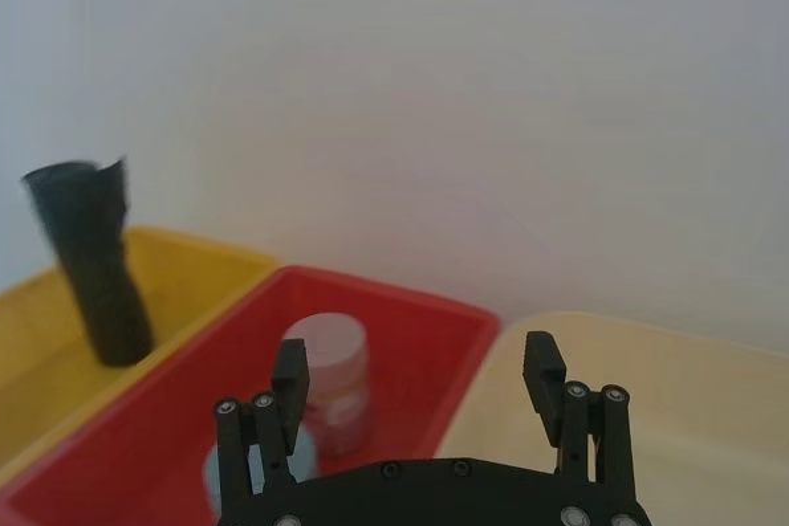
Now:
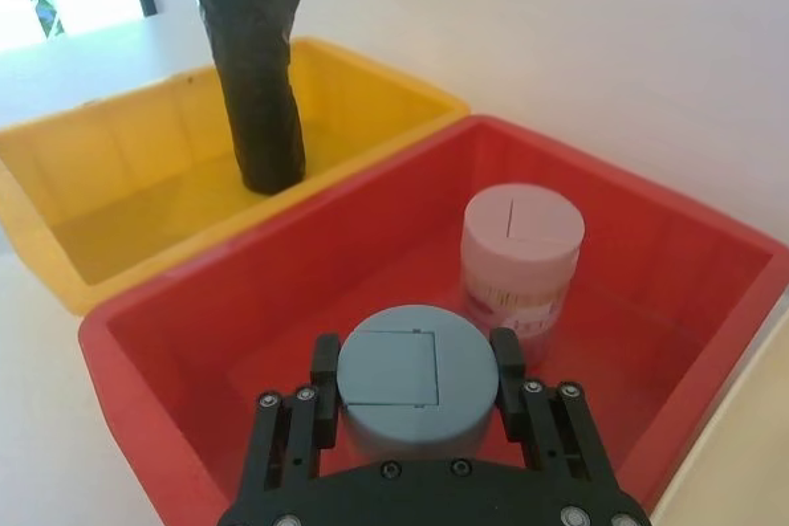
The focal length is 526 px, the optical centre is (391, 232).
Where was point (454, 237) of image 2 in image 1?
hidden
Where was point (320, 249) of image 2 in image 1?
[179, 399]
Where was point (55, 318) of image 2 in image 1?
out of view
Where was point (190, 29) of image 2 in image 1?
[11, 229]
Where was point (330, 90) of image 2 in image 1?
[164, 266]
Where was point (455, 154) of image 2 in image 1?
[274, 299]
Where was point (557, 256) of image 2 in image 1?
[348, 357]
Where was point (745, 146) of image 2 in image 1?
[466, 251]
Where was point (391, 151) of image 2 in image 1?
[223, 309]
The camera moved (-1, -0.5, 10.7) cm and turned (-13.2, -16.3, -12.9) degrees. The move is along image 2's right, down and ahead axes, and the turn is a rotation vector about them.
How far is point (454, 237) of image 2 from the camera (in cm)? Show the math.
Same point in image 1: hidden, so can't triangulate
Estimated depth ≈ 33.7 cm
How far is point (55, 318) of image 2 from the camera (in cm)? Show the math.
Same point in image 1: out of view, so can't triangulate
Estimated depth ≈ 28.8 cm
